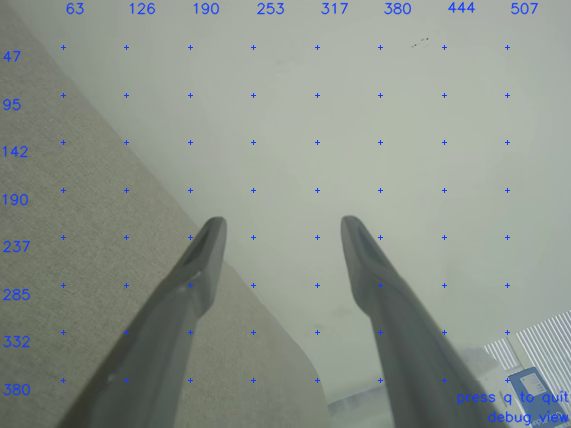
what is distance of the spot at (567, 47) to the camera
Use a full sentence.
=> The distance from the camera to the spot at (567, 47) is 54.7 cm.
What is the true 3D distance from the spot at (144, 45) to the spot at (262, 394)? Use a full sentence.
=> The 3D distance between the spot at (144, 45) and the spot at (262, 394) comes to 57.4 cm.
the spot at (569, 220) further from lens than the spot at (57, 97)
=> yes
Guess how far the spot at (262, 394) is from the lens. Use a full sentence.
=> The distance from the camera to the spot at (262, 394) comes out to 40.8 cm.
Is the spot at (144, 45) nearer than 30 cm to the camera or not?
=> no
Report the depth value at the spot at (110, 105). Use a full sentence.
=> From where the picture was taken, the spot at (110, 105) is about 51.5 cm away.
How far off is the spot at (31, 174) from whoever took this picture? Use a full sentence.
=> The distance between the lens and the spot at (31, 174) is 23.5 cm.
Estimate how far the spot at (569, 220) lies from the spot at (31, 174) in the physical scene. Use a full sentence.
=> Measured in 3D, the distance from the spot at (31, 174) to the spot at (569, 220) is 118.1 cm.
